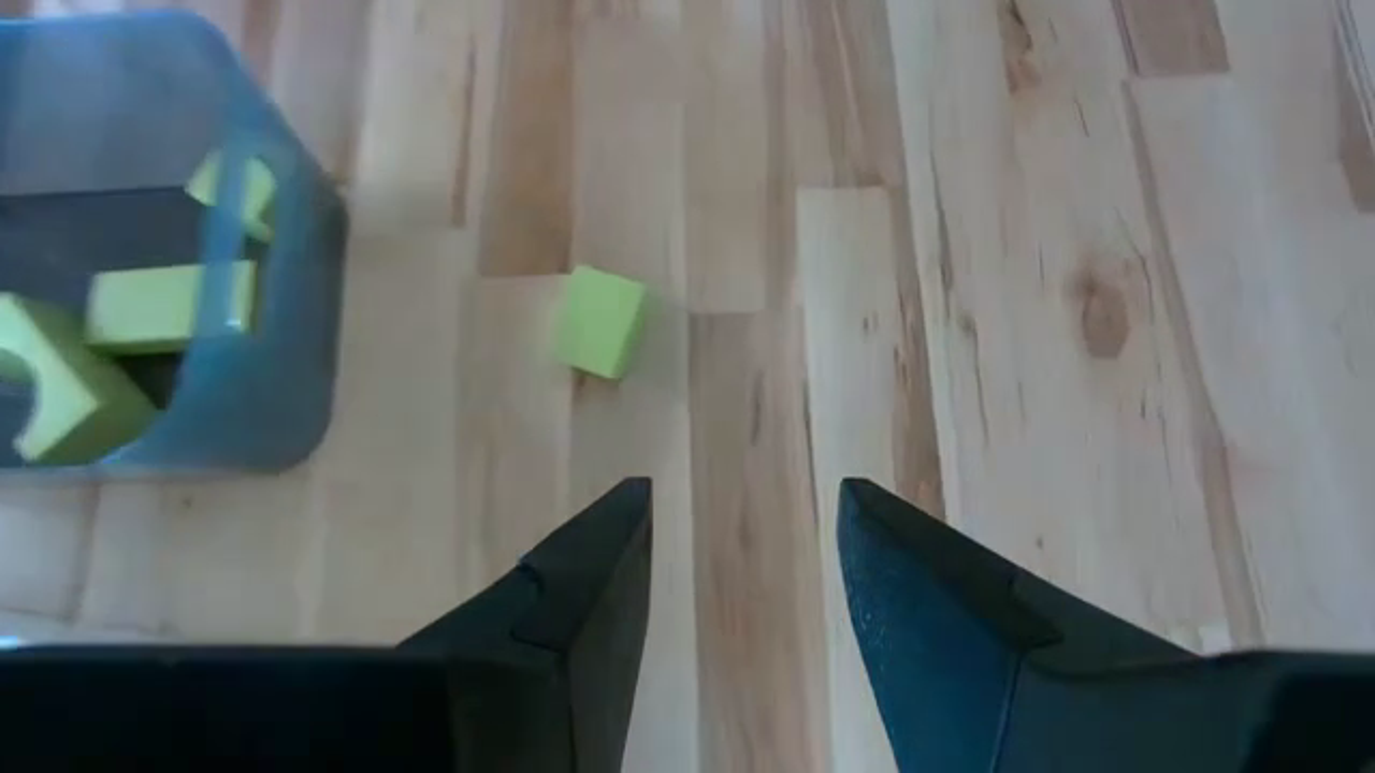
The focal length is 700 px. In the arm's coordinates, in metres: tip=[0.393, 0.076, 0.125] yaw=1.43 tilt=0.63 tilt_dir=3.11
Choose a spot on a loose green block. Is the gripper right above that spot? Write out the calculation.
Loose green block: pixel (598, 325)
Going straight down, the gripper lands at: (754, 556)
Error right in the picture ≈ -0.054 m
Error up in the picture ≈ 0.079 m
Picture right, in the arm's axes = (cos(yaw), sin(yaw)) = (cos(1.43), sin(1.43)) = (0.140, 0.990)
Picture up, in the arm's axes = (-sin(yaw), cos(yaw)) = (-0.990, 0.140)
Move = error right × picture right + error up × picture up = -0.054 × (0.140, 0.990) + 0.079 × (-0.990, 0.140) = (-0.086, -0.042) m
New position = tip + move = (0.393, 0.076) + (-0.086, -0.042) = (0.307, 0.034) m
Length of the move = √((-0.086)² + (-0.042)²) = 0.096 m
Lined up (within 0.02 m)? 0.096 ≥ 0.02, so no
